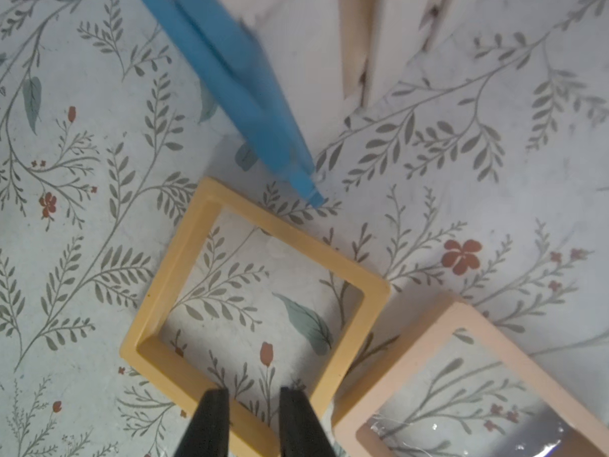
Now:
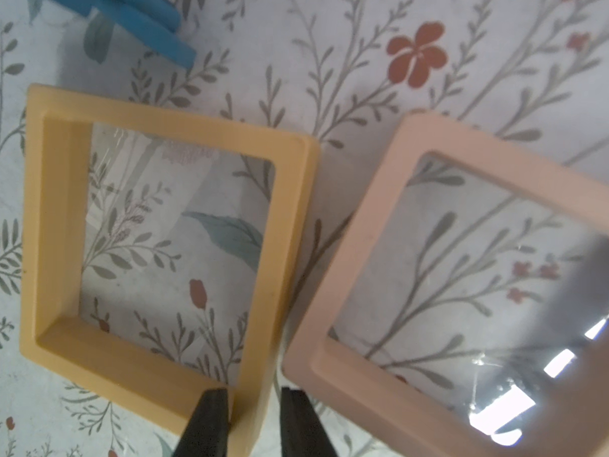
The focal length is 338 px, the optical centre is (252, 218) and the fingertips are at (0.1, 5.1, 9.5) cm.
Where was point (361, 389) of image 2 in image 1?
out of view
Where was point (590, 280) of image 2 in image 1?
[536, 429]
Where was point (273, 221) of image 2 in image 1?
[351, 331]
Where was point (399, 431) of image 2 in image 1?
out of view
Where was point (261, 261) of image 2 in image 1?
[336, 356]
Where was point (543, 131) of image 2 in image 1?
[526, 329]
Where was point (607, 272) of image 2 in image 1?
[547, 427]
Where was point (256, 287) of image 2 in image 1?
[325, 371]
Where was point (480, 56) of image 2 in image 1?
[499, 272]
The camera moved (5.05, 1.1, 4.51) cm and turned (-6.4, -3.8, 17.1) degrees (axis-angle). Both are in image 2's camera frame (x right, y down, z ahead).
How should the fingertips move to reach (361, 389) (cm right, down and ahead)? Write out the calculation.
Same point in image 1: out of view, so can't triangulate
Estimated depth ≈ 8.9 cm
Right of the camera ≈ 2.9 cm
Down from the camera ≈ 4.2 cm
Offset = (right, down, depth) − fingertips = (2.9, 4.2, 8.9) − (0.1, 5.1, 9.5) = (2.8, -0.9, -0.6) cm
Would the fingertips close on that exact spot? maybe
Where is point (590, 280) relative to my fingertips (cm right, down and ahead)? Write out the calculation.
Same point in image 1: (536, 429)
Lens distortion: small, but non-square pixels can throw off triangulation
Estimated depth ≈ 8.1 cm
Right of the camera = (x − centre x) × depth / focal length = (590 − 252) × 8.1 / 338 = 8.1 cm
Down from the camera = (y − centre y) × depth / focal length = (280 − 218) × 8.1 / 338 = 1.5 cm
Offset = (right, down, depth) − fingertips = (8.1, 1.5, 8.1) − (0.1, 5.1, 9.5) = (8.0, -3.6, -1.4) cm
Would the fingertips close on that exact spot? no
